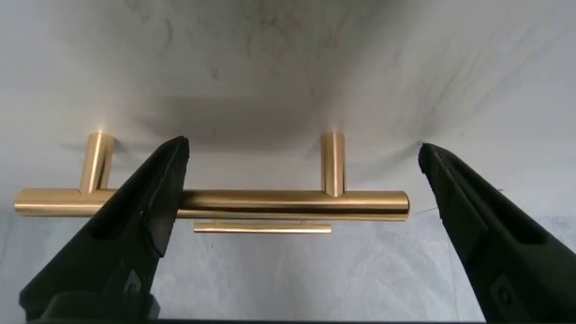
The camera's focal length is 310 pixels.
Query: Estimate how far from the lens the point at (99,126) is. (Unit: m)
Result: Around 0.155 m.
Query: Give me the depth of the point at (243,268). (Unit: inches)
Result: Maybe 20.2 in.
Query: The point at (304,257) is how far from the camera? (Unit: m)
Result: Maybe 0.514 m.
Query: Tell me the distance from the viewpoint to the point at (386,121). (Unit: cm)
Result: 14.7 cm, roughly.
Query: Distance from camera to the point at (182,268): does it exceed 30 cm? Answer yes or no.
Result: yes
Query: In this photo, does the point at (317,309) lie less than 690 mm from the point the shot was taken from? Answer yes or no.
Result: yes
